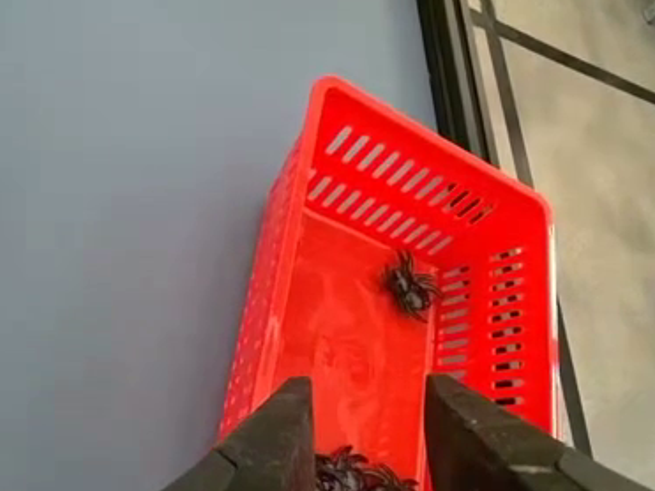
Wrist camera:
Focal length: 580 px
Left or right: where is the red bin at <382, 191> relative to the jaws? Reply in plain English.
With the gripper as reference, the red bin at <382, 191> sits to the right.
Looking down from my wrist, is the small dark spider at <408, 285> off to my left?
no
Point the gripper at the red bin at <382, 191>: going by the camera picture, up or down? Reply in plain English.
To aim directly at the red bin at <382, 191>, the end effector must shift, in its own camera frame, up.
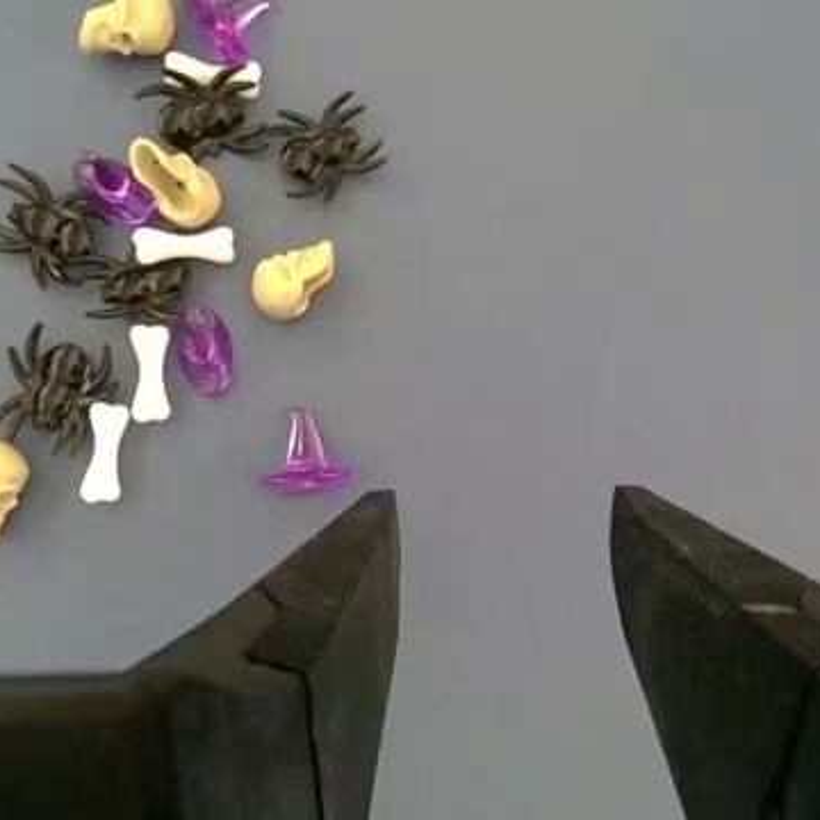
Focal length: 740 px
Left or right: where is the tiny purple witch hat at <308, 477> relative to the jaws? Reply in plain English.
With the gripper as reference, the tiny purple witch hat at <308, 477> sits to the left.
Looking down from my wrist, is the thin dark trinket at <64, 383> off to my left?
yes
